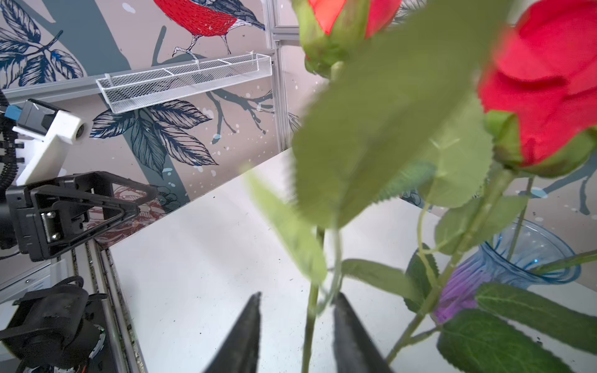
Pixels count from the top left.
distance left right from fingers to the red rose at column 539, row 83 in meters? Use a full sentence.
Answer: Taken left-right from the claw, the red rose at column 539, row 83 is located 0.086 m to the right.
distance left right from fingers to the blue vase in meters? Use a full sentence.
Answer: Taken left-right from the claw, the blue vase is located 0.324 m to the right.
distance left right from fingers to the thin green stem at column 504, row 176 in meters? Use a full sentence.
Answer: Taken left-right from the claw, the thin green stem at column 504, row 176 is located 0.098 m to the right.
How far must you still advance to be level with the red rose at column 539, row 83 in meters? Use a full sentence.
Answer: In the gripper's forward direction, the gap from the tips to the red rose at column 539, row 83 measures 0.017 m.
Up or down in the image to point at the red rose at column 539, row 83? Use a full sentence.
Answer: Judging by the wrist camera, the tool tip reaches alignment with the red rose at column 539, row 83 by moving up.
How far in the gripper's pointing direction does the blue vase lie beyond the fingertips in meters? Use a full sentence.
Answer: Projected onto the approach axis, the distance from the fingertips to the blue vase comes to 0.144 m.
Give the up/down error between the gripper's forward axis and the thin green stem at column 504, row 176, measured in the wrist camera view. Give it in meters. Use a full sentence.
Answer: To bring the jaws onto the thin green stem at column 504, row 176 vertically in the wrist view, the gripper should travel 0.046 m up.
